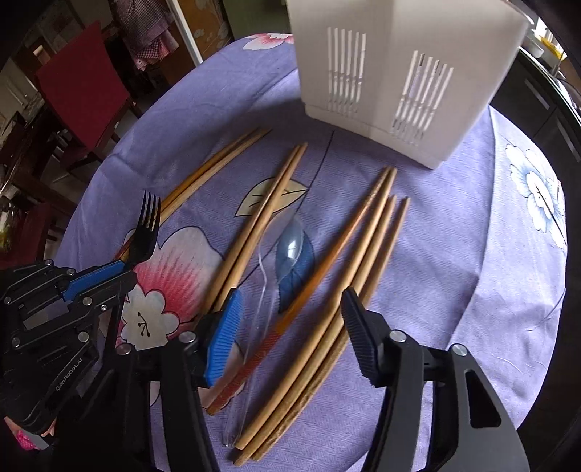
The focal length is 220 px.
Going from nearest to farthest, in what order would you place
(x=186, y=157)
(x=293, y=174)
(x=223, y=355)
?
(x=223, y=355), (x=293, y=174), (x=186, y=157)

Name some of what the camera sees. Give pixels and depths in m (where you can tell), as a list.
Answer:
- white slotted utensil holder (399,73): 0.095 m
- clear plastic spoon (290,243)

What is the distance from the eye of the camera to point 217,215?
0.542ft

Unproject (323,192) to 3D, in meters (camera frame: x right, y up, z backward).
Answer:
(0.025, 0.034, -0.160)

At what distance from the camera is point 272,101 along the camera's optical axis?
0.651 feet

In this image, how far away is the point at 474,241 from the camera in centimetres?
13.2

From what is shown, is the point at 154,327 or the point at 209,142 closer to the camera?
the point at 154,327

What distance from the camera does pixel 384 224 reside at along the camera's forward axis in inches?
5.66

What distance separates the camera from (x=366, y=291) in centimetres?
13.3

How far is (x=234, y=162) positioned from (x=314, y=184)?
72 mm

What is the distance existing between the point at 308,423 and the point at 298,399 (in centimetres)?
2.2

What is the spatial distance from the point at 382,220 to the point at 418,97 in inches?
3.55

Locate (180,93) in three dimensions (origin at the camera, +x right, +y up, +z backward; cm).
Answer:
(-15.0, 20.2, -23.5)

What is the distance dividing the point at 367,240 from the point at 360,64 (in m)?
0.119

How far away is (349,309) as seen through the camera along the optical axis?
0.101 meters

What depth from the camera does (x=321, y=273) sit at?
0.463ft

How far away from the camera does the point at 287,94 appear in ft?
0.656

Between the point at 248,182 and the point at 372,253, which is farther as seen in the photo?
the point at 248,182
